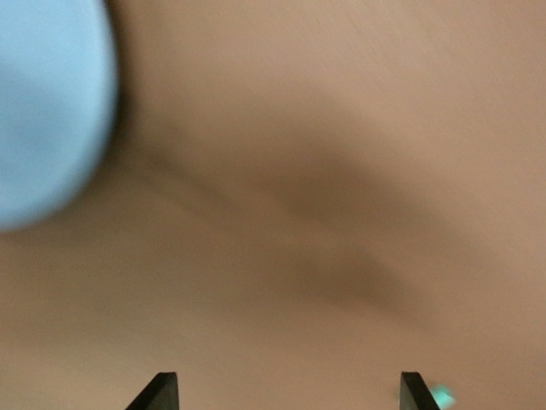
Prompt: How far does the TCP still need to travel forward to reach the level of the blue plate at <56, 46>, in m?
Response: Estimated 0.04 m.

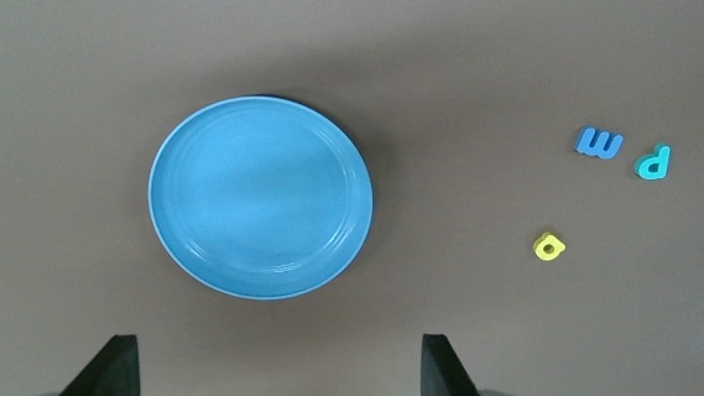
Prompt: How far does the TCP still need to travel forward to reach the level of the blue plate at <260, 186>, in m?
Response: Estimated 0.27 m.

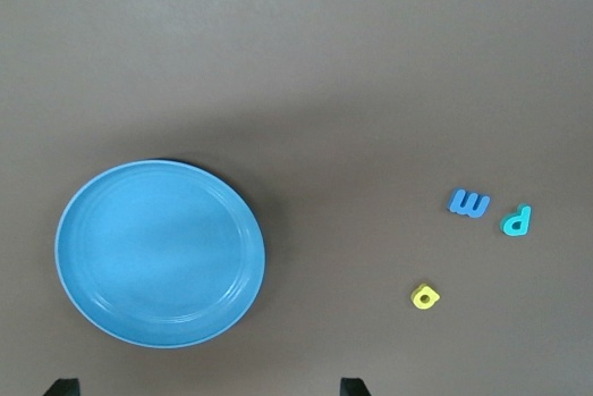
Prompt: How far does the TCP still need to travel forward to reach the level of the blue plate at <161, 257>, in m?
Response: Estimated 0.27 m.

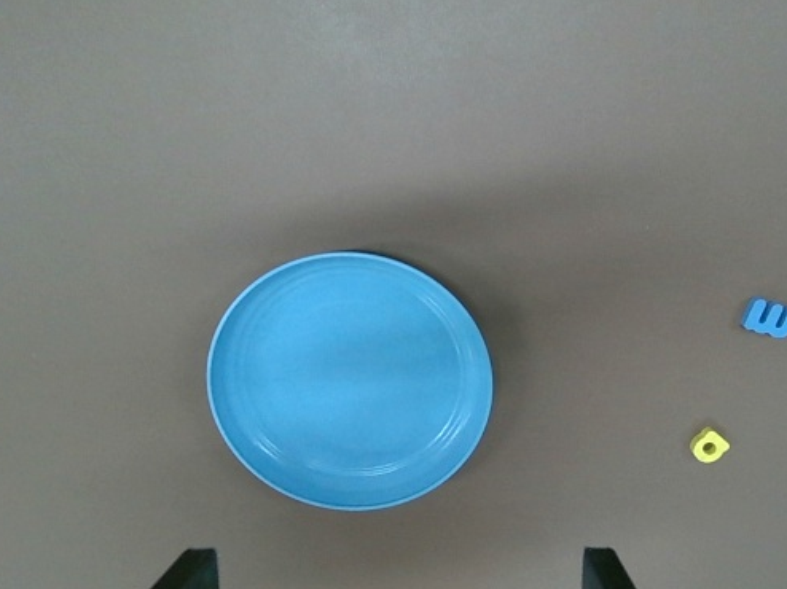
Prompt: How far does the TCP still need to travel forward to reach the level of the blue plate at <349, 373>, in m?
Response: Estimated 0.28 m.

